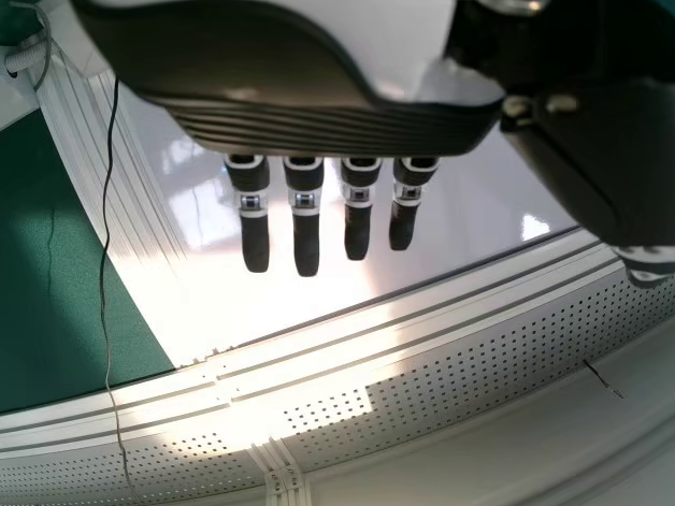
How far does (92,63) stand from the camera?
42.6 cm

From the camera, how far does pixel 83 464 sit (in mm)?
714

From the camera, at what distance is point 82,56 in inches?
16.15

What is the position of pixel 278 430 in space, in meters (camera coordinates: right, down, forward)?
(-0.105, 0.319, 0.713)

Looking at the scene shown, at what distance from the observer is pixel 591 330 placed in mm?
751

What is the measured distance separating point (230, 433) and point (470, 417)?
18.38 inches

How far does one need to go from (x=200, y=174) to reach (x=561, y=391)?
788 mm

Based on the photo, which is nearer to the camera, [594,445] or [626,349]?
[594,445]

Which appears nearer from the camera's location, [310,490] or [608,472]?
[608,472]

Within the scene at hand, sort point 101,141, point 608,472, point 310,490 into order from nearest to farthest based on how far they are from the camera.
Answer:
point 101,141 < point 608,472 < point 310,490

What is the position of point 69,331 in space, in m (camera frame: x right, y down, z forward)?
(-0.436, 0.130, 0.595)

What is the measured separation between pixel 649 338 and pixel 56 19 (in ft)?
3.94

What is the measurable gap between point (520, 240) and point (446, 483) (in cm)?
45.4

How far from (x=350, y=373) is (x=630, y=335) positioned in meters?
0.65

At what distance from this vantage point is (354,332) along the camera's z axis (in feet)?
2.11

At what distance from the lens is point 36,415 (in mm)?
659

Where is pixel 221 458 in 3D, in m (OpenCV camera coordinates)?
(-0.223, 0.398, 0.738)

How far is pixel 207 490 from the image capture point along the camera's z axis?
0.79 m

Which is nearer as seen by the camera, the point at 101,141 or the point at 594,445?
the point at 101,141

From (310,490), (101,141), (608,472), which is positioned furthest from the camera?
(310,490)

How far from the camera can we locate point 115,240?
0.53 meters

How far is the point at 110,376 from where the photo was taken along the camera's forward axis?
0.64 metres

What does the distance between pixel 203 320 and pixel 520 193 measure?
0.51m
